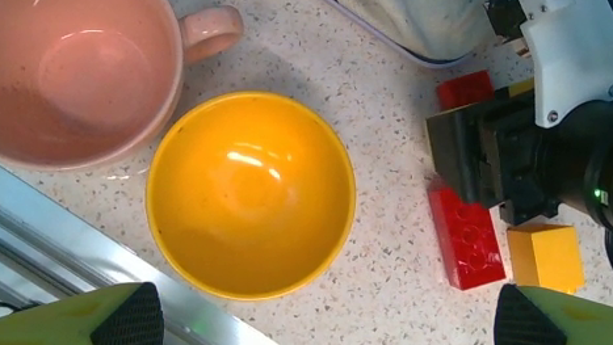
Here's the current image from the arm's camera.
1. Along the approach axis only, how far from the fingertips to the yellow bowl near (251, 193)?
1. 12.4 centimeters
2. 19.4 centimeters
2. 19.4 centimeters
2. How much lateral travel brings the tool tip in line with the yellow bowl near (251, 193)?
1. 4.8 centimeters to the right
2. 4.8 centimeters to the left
2. 4.8 centimeters to the left
